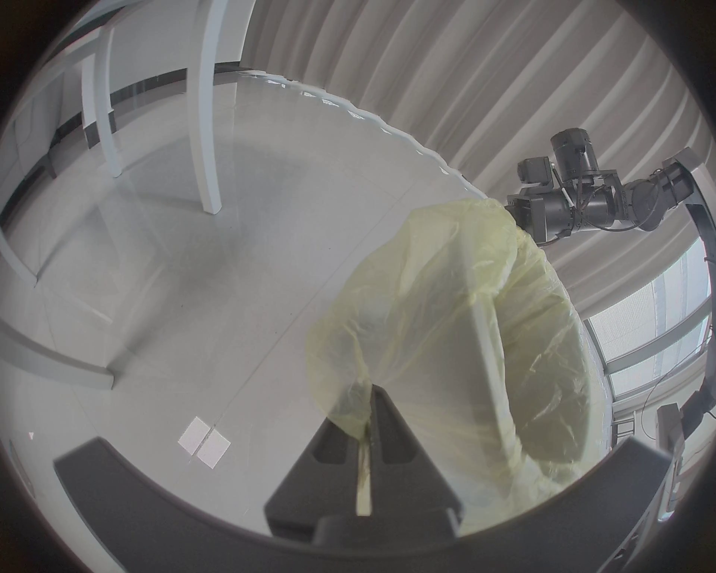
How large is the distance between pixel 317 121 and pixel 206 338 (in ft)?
2.924

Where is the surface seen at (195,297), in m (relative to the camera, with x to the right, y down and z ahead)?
(-0.238, 0.014, 0.231)

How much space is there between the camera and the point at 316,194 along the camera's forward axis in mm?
423

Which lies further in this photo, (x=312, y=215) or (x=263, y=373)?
(x=312, y=215)

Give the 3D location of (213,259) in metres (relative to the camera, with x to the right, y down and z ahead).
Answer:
(-0.233, -0.046, 0.266)

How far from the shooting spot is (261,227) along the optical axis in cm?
32.7

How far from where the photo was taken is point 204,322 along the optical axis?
22.3 centimetres

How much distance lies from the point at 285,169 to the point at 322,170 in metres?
0.103

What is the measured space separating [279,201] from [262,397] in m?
0.362

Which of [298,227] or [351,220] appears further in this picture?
[351,220]

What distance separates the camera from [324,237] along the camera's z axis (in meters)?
0.372

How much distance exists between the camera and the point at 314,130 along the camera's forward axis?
1.966 feet

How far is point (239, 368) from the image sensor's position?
218mm

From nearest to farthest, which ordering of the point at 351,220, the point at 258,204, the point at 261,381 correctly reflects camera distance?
1. the point at 261,381
2. the point at 258,204
3. the point at 351,220

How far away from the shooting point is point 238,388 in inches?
8.10

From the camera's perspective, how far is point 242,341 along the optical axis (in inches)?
9.25

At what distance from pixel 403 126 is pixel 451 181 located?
1.488 feet

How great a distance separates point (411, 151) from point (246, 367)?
111.5 cm

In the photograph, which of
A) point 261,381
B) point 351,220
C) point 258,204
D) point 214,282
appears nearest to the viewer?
point 261,381

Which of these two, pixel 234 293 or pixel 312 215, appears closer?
pixel 234 293

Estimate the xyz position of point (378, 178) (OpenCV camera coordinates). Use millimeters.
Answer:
(65, -351, 569)

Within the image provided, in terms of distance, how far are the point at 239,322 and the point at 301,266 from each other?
0.444 ft

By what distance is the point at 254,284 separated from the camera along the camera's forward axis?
10.93 inches
